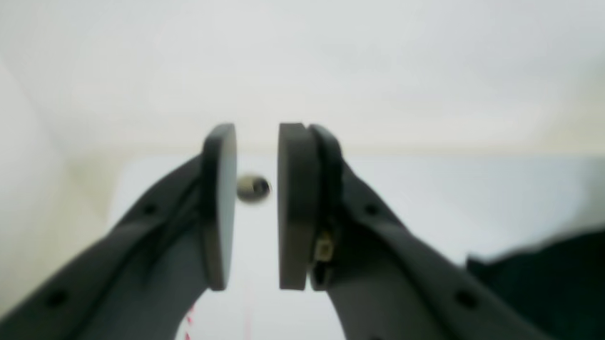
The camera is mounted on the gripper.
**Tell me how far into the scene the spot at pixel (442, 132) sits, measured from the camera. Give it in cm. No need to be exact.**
67 cm.

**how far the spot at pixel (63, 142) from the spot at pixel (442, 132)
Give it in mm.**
My estimate is 620 mm.

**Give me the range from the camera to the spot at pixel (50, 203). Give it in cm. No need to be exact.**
The depth is 57 cm.

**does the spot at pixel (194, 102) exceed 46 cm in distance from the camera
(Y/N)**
Y.

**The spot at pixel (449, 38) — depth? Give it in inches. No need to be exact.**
Somewhere near 21 in.

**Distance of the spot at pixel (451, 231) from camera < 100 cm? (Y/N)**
Y.

